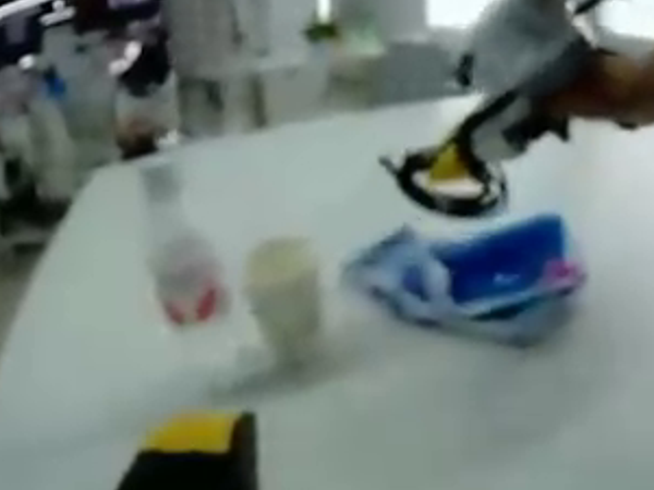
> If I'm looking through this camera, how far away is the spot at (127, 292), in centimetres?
51.4
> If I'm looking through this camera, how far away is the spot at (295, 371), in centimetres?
36.3
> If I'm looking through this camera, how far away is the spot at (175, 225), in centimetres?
30.6
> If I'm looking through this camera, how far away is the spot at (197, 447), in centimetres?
10.4
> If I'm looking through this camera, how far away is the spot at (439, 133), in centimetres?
92.2
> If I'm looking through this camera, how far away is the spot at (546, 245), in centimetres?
37.8
